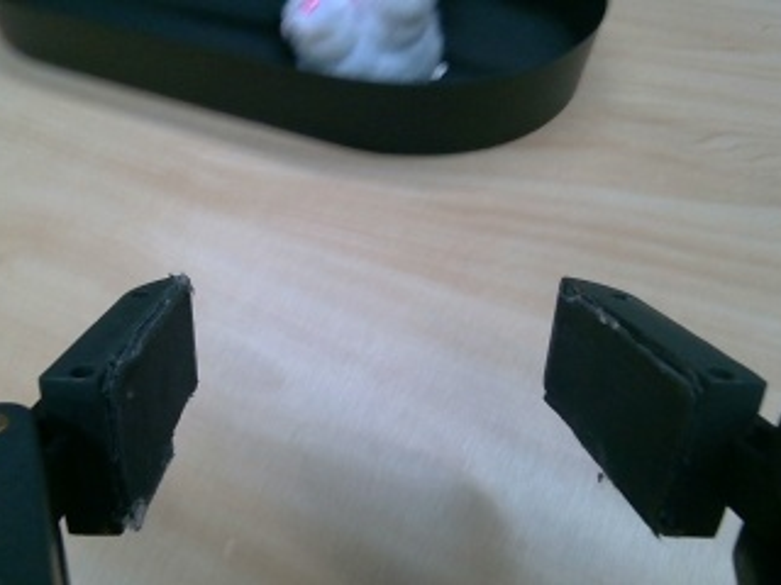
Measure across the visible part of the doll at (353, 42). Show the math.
Real size ≈ 5.7 cm
Opposite edges: (289, 42), (442, 42)
Size in the image = 442 - 289 = 153 px
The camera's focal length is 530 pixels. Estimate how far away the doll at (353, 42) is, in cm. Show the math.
Distance = focal length · real size / size in the image = 530 · 5.7 / 153 = 19.7 cm
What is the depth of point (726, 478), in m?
0.07
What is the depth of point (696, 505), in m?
0.07
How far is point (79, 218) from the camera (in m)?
0.18
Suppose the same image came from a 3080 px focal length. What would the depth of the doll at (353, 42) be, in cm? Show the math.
Distance = focal length · real size / size in the image = 3080 · 5.7 / 153 = 114.7 cm
